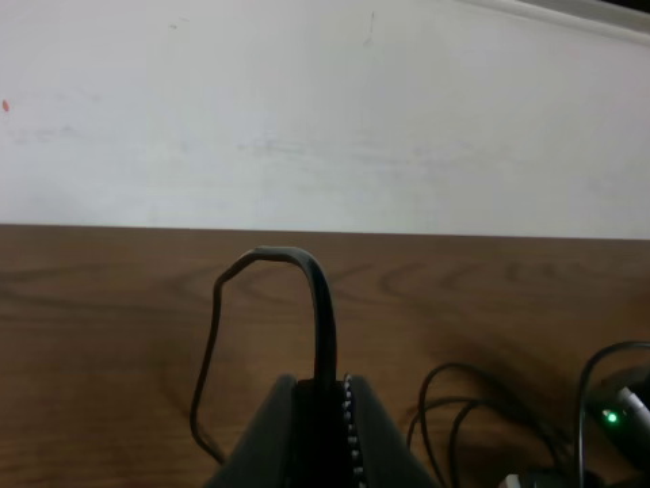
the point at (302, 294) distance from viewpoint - 24 in
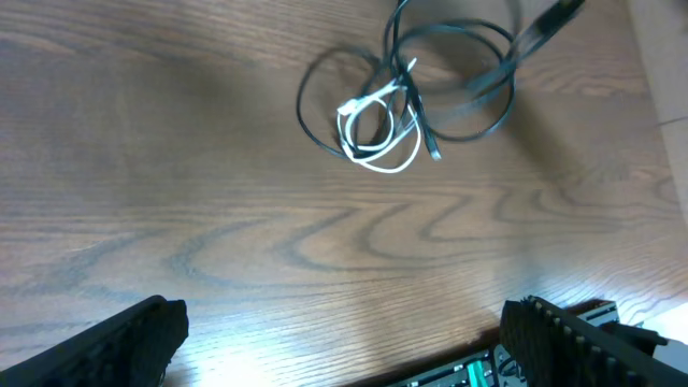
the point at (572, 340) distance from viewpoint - 3 in
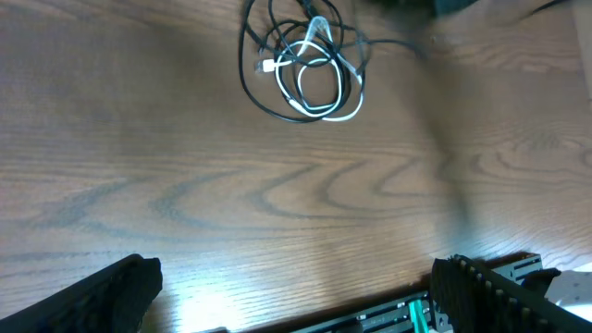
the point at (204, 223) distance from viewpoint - 14 in
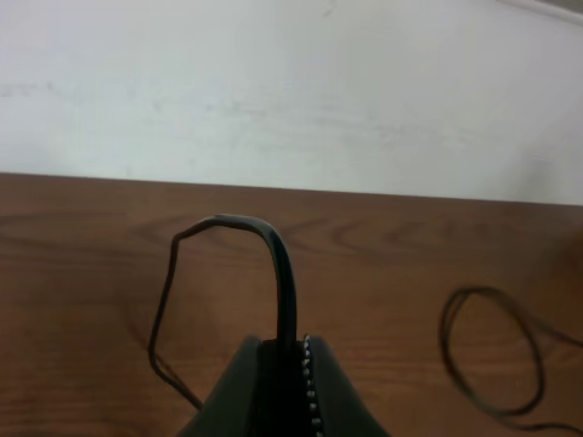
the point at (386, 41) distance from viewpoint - 20 in
